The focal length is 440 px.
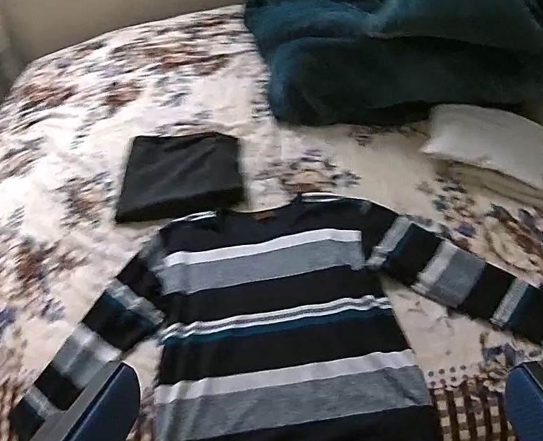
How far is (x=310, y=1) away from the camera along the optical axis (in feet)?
3.672

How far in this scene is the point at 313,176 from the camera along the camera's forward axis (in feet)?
3.298

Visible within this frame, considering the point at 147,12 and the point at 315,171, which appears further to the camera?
the point at 147,12

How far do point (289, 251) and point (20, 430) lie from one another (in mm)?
646

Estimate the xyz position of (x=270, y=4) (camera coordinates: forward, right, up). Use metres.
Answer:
(1.272, -0.019, 0.695)

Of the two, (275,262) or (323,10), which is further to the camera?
(323,10)

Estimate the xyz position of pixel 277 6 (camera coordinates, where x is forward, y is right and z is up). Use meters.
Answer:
(1.232, 0.003, 0.669)

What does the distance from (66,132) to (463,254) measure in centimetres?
119.7

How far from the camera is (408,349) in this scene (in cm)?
68.9

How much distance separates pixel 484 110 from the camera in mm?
969

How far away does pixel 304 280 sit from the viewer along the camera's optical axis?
31.52 inches

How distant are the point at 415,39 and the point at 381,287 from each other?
1.949 ft

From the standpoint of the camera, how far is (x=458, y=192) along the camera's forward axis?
0.932 m

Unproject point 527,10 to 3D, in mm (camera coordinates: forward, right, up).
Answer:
(843, 615, 536)

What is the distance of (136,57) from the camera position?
150.4cm

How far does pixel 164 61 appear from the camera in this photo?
1441 mm

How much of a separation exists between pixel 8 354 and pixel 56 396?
0.188 m

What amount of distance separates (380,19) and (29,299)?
41.02 inches

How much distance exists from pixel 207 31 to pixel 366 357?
134.1 centimetres

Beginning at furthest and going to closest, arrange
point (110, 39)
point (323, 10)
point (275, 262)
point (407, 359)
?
1. point (110, 39)
2. point (323, 10)
3. point (275, 262)
4. point (407, 359)

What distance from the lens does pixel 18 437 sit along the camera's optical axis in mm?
640

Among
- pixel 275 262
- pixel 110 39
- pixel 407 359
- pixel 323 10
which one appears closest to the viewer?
pixel 407 359

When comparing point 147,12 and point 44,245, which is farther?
point 147,12
